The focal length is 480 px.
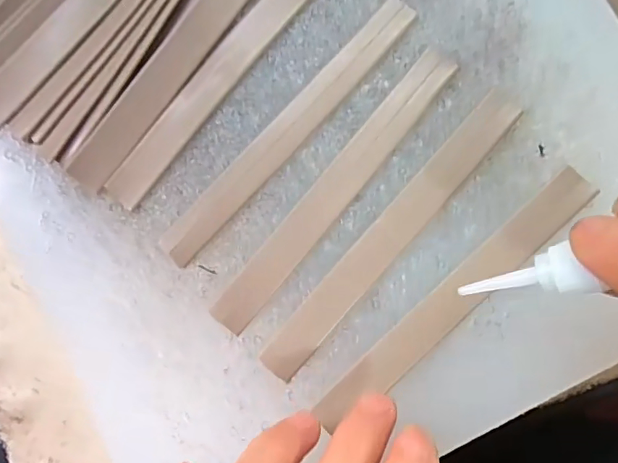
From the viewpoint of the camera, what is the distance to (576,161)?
0.184 m

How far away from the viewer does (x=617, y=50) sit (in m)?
0.189

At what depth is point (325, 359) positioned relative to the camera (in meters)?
0.182

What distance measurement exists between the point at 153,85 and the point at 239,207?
2.41 inches

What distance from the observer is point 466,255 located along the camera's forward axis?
0.183 m

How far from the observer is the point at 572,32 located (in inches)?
7.49

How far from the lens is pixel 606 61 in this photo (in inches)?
7.45

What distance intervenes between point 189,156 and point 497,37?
132 millimetres

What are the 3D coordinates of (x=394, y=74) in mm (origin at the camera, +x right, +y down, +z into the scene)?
(34, -63, 193)

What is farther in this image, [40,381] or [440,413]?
[40,381]

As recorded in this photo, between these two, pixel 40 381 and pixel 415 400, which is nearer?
pixel 415 400

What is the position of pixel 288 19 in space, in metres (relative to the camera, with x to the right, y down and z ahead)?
(-0.008, -0.086, 0.197)

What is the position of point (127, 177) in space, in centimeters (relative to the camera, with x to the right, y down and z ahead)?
(-7.3, -2.2, 19.2)

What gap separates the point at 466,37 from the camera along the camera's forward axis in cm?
19.3

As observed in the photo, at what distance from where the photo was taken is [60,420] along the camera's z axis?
0.670 feet

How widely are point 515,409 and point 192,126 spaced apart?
166 mm

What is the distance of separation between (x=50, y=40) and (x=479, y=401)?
21.8 cm

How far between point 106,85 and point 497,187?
0.160 m

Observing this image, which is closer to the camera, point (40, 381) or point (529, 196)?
point (529, 196)

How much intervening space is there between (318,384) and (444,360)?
0.049 meters

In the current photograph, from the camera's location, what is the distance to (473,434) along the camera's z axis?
176 mm
